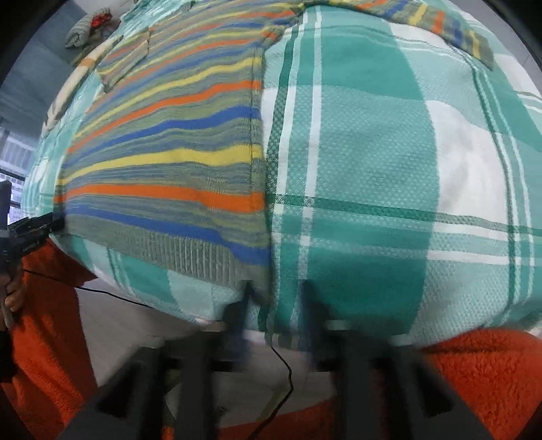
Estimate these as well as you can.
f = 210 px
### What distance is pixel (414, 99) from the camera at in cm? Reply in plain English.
I'd estimate 9.2 centimeters.

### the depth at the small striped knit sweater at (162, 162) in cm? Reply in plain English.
About 12.9 centimeters from the camera.

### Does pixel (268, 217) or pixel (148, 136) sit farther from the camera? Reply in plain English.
Pixel (148, 136), it's more distant.

